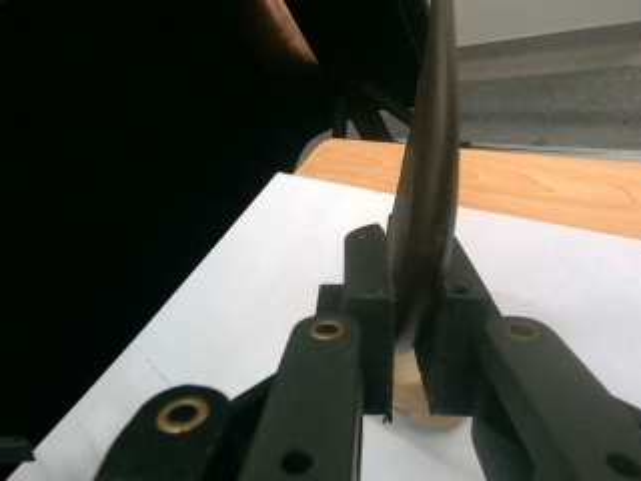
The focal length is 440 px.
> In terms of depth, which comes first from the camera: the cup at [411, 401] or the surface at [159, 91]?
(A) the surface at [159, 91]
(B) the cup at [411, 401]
B
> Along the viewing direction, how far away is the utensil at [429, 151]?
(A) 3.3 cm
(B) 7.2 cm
B
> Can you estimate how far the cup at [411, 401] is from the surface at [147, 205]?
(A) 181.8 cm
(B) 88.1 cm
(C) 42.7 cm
B
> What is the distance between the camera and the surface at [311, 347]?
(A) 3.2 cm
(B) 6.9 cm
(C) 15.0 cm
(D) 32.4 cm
B
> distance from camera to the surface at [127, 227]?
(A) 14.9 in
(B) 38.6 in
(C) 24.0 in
B
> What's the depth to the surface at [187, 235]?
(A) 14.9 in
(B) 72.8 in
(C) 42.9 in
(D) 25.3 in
C
